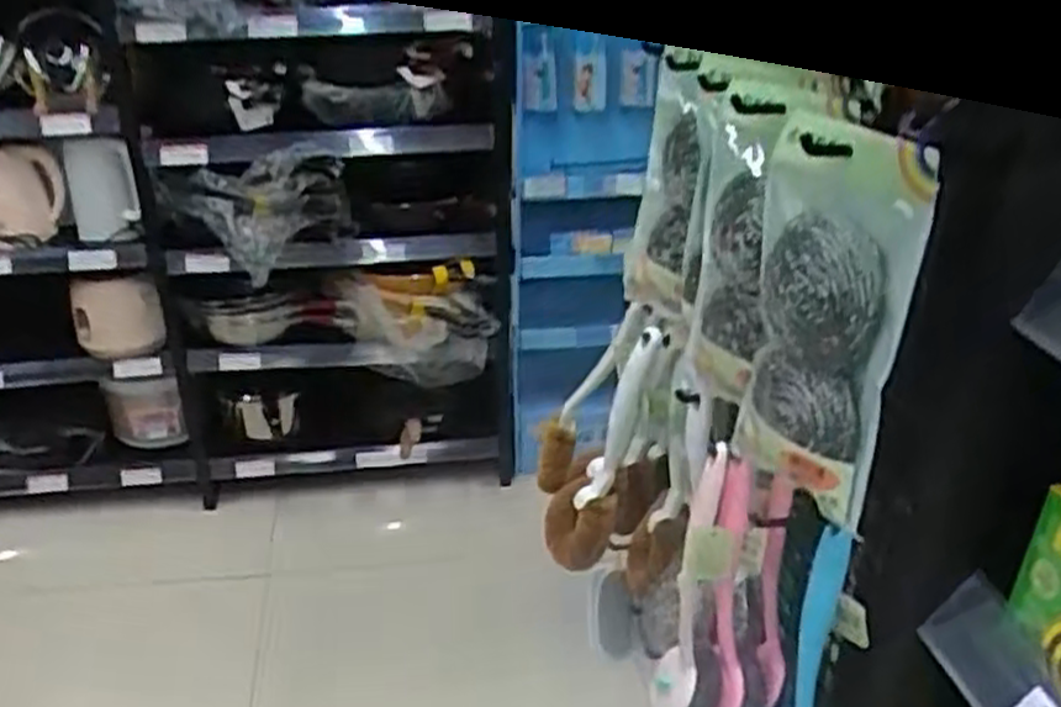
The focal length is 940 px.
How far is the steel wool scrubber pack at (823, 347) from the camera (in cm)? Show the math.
Edges: (915, 142), (823, 517)
Actual span ≈ 24.2 cm
Span in pixels = √((915 − 823)² + (517 − 142)²) = 386 px
Distance from the camera = focal length × actual span ÷ span in pixels = 940 × 24.2 ÷ 386 = 58.9 cm
